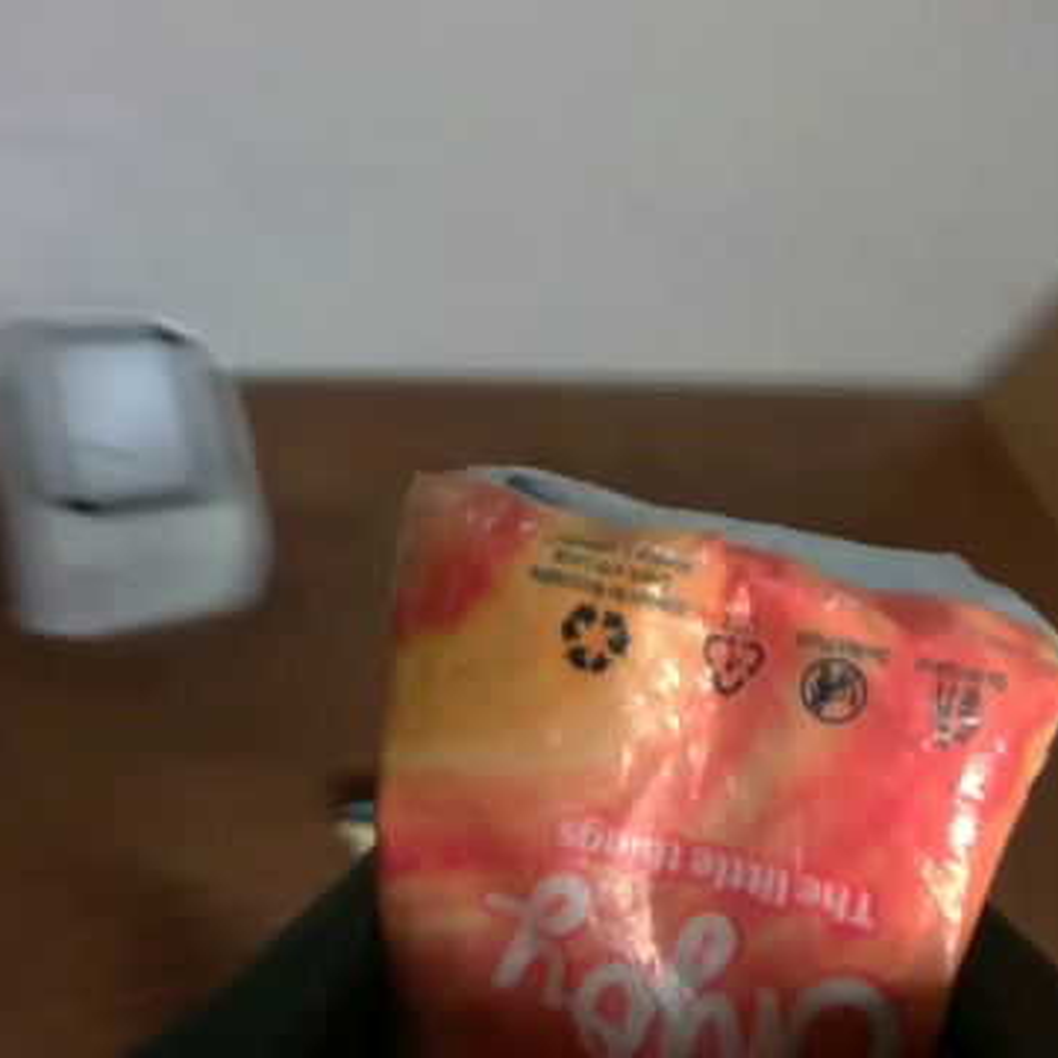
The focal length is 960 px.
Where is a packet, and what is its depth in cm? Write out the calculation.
Location: (727, 709)
Edge pixels: (385, 754), (1020, 806)
Apparent span = sqrt((1020 - 385)^2 + (806 - 754)^2) = 637 px
Real span ≈ 4.8 cm
Distance = focal length * real span / apparent span = 960 * 4.8 / 637 = 7.2 cm
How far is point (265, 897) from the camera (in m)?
0.396
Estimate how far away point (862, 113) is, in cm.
56.9
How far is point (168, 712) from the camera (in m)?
0.419
